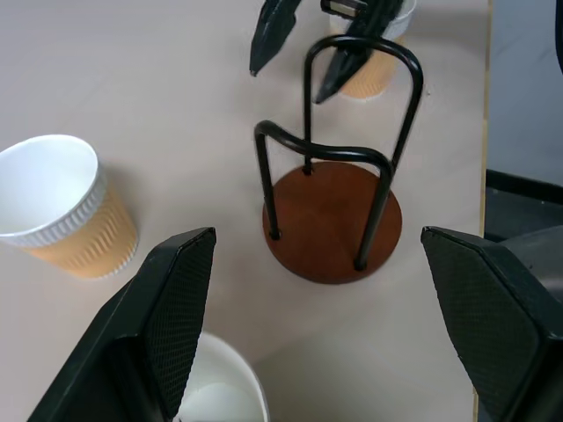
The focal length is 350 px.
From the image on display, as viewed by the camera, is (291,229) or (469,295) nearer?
(469,295)

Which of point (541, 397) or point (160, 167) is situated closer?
point (541, 397)

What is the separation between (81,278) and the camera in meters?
0.25

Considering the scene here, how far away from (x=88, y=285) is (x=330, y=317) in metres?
0.18

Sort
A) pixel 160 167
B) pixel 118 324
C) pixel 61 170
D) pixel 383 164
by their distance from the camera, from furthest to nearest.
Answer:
1. pixel 160 167
2. pixel 61 170
3. pixel 383 164
4. pixel 118 324

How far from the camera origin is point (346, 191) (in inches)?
10.66

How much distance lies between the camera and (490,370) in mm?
71

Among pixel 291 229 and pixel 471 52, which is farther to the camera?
pixel 471 52

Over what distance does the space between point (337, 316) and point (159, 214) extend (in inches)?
6.28

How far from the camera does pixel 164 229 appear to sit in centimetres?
27.3

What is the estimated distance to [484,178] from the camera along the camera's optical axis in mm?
280

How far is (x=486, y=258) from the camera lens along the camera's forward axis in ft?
0.24

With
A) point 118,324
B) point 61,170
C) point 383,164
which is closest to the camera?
point 118,324

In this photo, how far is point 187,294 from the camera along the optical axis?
79 millimetres

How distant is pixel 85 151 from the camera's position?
206 mm

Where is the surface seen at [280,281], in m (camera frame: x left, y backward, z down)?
(0.001, -0.246, 0.049)

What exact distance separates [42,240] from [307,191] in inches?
6.93

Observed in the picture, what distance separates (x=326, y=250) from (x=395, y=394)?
9.8 cm

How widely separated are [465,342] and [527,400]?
1.8 centimetres

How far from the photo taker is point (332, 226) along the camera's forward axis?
256mm

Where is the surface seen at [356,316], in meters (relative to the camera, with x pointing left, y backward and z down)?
(-0.050, -0.229, 0.069)

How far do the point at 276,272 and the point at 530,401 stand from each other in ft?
0.64

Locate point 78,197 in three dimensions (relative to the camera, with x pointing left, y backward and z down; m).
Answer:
(0.130, -0.220, -0.010)
